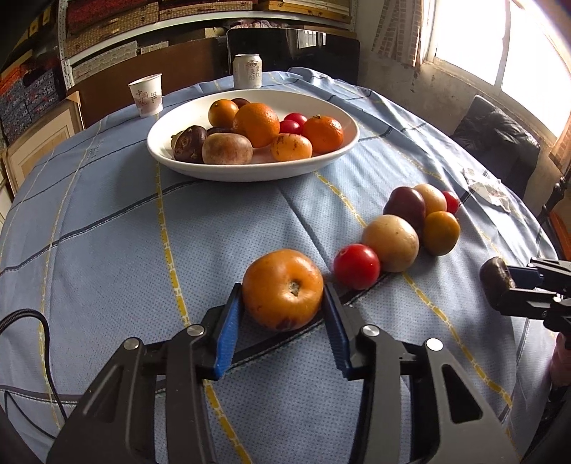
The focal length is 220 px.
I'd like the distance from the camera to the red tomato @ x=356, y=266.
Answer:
approx. 12.8 centimeters
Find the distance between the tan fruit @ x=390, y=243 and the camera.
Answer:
approx. 13.6 centimeters
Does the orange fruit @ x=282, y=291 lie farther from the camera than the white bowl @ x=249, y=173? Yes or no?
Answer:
no
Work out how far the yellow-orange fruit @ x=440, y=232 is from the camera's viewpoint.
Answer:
approx. 14.2 centimeters
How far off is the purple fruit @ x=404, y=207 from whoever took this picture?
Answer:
approx. 15.6 centimeters
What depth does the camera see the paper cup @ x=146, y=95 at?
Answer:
approx. 30.4 centimeters
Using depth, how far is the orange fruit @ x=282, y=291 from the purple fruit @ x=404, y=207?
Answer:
approx. 12.2 centimeters
